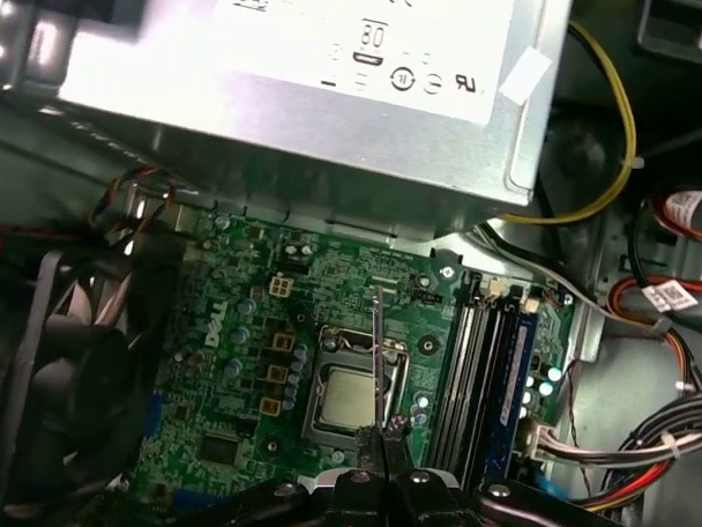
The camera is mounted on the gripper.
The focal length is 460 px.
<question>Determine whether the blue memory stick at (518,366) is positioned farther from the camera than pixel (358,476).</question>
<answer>Yes</answer>
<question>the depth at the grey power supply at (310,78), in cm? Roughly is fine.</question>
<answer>12</answer>
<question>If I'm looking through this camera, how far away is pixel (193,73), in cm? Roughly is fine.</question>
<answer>12</answer>
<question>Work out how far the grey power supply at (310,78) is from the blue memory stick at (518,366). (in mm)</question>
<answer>185</answer>
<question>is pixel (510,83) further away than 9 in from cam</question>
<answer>No</answer>
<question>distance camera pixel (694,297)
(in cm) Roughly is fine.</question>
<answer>19</answer>
